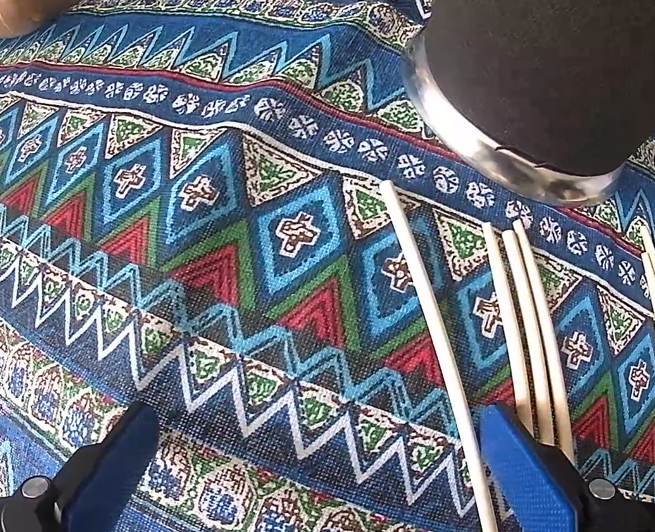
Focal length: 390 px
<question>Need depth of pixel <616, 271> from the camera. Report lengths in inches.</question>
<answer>5.1 in, roughly.</answer>
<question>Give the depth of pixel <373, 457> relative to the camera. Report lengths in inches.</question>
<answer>Close to 4.2 in.</answer>
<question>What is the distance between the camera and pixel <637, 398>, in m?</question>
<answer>It's 0.112 m away.</answer>
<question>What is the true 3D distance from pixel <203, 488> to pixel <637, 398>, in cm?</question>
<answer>Roughly 16.4 cm.</answer>
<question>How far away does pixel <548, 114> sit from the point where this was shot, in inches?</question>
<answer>Roughly 4.3 in.</answer>
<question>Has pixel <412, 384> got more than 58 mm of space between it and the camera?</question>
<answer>Yes</answer>
